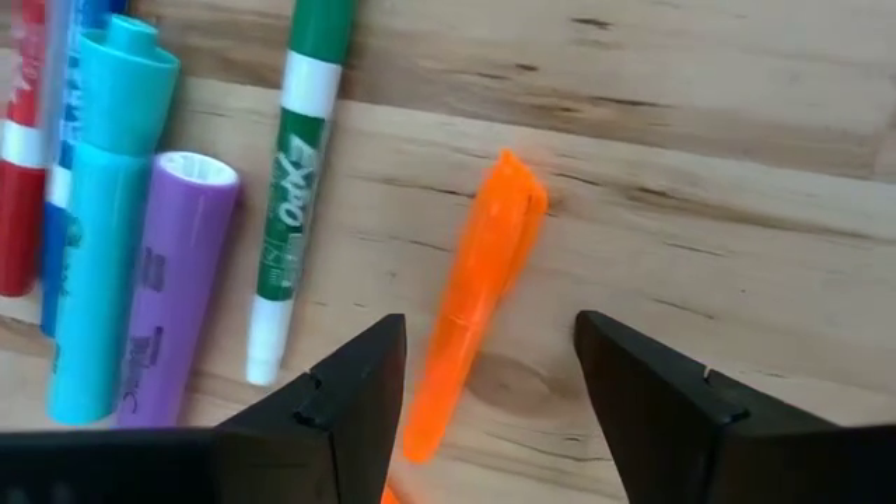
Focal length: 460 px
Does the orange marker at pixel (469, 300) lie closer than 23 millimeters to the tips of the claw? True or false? True
